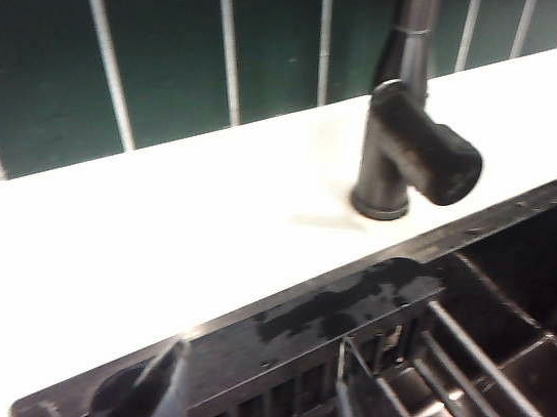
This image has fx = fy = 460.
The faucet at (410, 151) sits twenty-nine centimetres from the camera.
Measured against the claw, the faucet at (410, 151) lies right.
